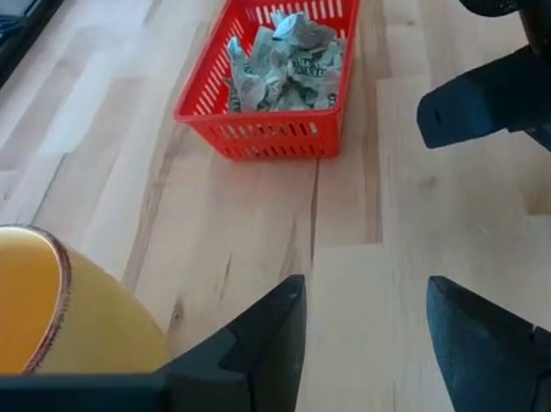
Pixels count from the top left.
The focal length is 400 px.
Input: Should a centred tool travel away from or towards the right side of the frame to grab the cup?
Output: away from
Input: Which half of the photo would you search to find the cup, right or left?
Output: left
